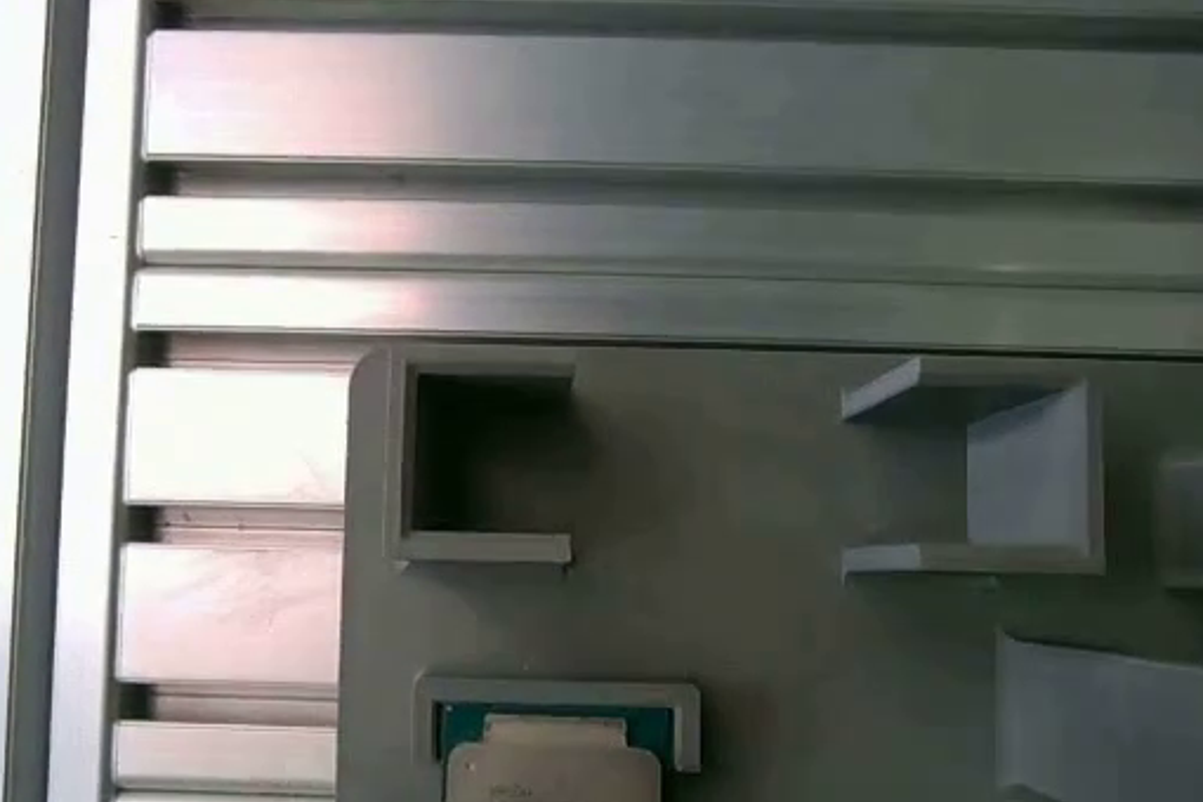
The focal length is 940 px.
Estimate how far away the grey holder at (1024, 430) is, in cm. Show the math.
Physical span ~ 3.6 cm
Edges: (971, 365), (974, 571)
Apparent span = sqrt((974 - 971)**2 + (571 - 365)**2) = 206 px
Depth = focal length * physical span / apparent span = 940 * 3.6 / 206 = 16.4 cm
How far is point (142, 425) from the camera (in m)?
0.212
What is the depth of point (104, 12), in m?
0.217
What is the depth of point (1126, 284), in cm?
21.1
